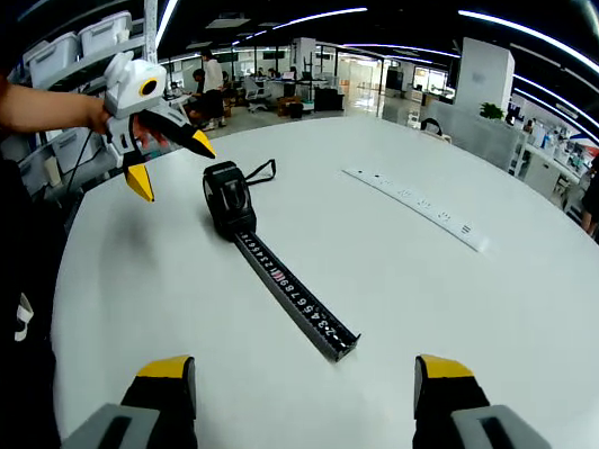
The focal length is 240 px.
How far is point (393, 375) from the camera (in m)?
0.170
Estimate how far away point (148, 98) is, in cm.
20.8
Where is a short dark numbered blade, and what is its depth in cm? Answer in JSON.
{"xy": [316, 321], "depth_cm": 19.9}
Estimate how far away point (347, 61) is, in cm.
456.4
